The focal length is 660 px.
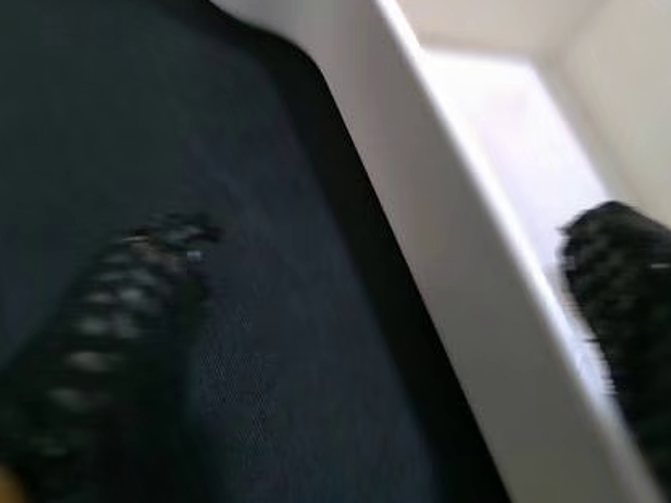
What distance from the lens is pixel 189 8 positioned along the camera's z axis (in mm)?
165

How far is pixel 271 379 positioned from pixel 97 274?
6.2 centimetres

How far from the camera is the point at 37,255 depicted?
13.4 cm

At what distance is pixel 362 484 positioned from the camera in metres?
0.128

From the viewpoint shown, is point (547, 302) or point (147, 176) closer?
point (547, 302)

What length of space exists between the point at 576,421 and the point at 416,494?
4.7 cm

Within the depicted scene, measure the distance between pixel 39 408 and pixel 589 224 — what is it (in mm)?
73

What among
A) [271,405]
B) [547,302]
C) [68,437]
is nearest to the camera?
[68,437]

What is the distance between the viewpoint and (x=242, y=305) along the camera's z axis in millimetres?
138

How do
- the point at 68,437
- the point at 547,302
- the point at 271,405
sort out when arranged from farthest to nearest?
the point at 271,405 > the point at 547,302 > the point at 68,437

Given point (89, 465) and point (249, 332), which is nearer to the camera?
point (89, 465)

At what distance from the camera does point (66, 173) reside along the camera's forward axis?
0.143 metres

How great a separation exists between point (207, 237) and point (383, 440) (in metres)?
0.062

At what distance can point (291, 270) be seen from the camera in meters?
0.144

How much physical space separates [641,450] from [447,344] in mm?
47

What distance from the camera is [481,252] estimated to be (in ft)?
0.347

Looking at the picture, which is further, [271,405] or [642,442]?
[271,405]

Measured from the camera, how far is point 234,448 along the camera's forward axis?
126 millimetres

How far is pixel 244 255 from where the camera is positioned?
0.470ft

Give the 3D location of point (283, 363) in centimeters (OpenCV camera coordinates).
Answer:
(-1.0, 2.2, 13.4)

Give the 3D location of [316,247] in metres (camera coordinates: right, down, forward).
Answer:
(-0.004, -0.001, 0.147)

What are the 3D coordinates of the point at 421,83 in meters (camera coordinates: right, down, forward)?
(0.014, -0.028, 0.108)

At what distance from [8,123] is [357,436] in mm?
102
